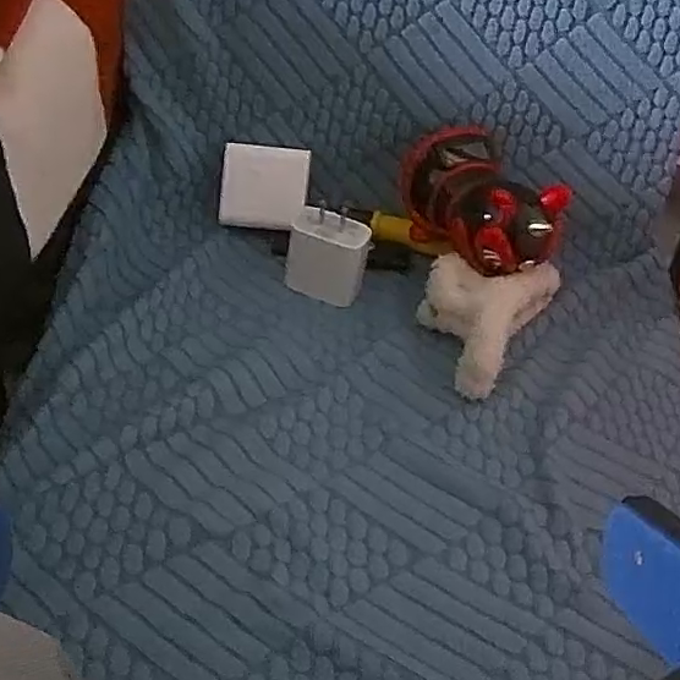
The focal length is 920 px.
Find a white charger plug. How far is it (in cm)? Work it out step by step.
Position in the image: (328, 255)
Endpoints: (314, 298), (338, 214)
Apparent span = sqrt((338 - 314)**2 + (298 - 214)**2) = 87 px
Physical span ~ 5.1 cm
Distance from the camera = focal length * physical span / apparent span = 920 * 5.1 / 87 = 53.9 cm
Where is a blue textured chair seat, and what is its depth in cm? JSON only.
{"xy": [313, 454], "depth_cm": 44.1}
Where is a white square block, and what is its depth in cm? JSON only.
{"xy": [267, 185], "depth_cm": 55.9}
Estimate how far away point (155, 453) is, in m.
0.426
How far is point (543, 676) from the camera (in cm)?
35.5
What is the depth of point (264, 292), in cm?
53.1
